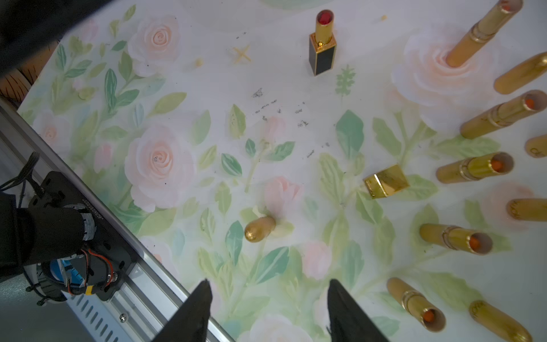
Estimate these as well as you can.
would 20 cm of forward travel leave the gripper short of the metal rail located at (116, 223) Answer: No
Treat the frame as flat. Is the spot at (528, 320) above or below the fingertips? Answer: Below
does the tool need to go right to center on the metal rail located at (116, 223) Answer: No
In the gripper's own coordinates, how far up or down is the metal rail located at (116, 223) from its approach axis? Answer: 8.1 cm down
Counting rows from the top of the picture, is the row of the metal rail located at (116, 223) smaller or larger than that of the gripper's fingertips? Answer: Smaller
